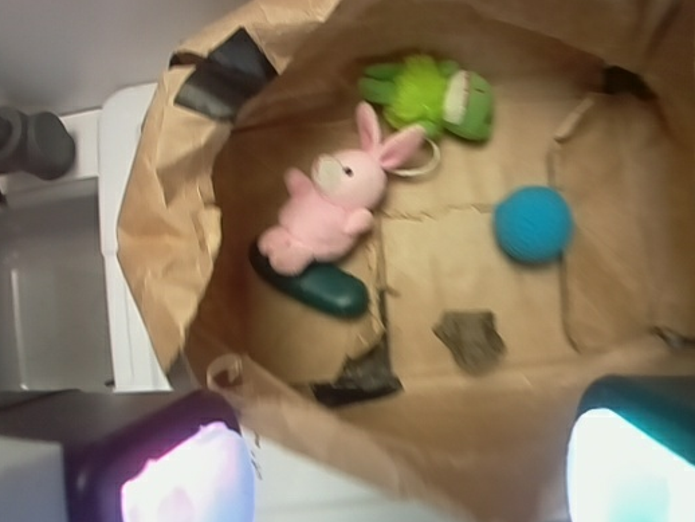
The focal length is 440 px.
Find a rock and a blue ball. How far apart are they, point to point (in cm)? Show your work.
Rock: at (468, 338), depth ≈ 23.0 cm
Blue ball: at (531, 226), depth ≈ 22.1 cm
Offset in the image plane ≈ 6.5 cm
Depth offset = 23.0 - 22.1 = 0.9 cm
Straight-line distance = √(offset in the image plane² + depth offset²) = √(6.5² + 0.9²) = 6.6 cm
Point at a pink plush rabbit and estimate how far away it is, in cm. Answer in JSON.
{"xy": [333, 193], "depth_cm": 22.6}
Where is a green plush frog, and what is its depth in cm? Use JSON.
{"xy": [425, 97], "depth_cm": 23.9}
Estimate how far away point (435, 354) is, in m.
0.252
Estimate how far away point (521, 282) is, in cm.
25.4
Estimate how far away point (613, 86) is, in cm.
25.4
